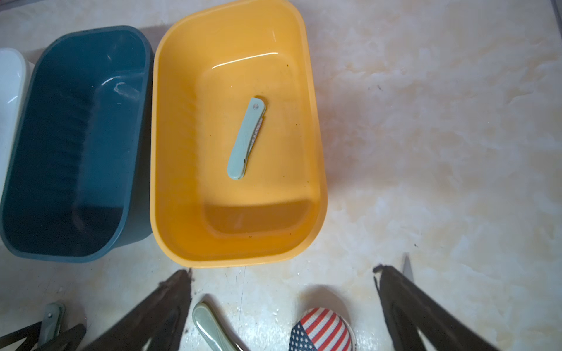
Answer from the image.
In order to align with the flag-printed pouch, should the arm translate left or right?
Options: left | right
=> right
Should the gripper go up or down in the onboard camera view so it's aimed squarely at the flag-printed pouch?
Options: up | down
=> down
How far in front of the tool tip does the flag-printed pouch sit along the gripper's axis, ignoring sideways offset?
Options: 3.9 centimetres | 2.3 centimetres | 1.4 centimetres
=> 3.9 centimetres
